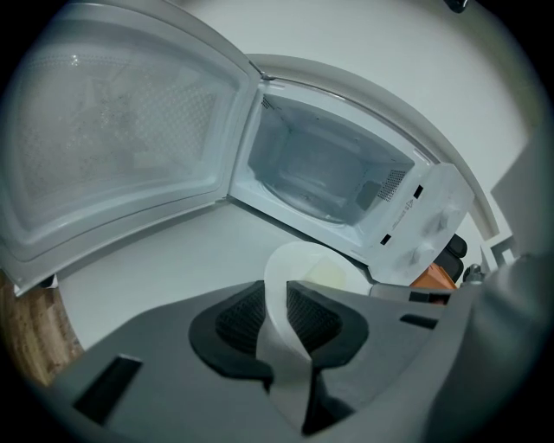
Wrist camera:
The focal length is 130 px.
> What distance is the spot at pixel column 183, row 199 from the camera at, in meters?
Looks like 0.167 meters.
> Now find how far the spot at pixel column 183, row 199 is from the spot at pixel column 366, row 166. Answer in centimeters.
Best guess: 48.9 centimeters.
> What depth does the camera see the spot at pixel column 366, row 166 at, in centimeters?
35.8 centimeters, roughly.
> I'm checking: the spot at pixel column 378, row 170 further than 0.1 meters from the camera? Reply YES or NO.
YES
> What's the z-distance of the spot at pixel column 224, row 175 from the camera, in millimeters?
The depth is 222 millimeters.
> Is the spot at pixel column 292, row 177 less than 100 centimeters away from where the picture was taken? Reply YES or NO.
YES
